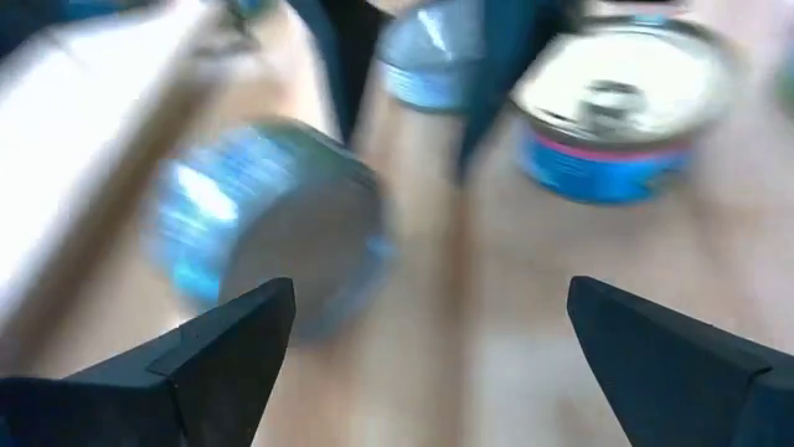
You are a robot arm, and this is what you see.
How is the lid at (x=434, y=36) positioned relative to the gripper's fingertips? Answer with x, y, z in mm, where the camera axes are x right, y down, z forward.
Answer:
(11, -132, 128)
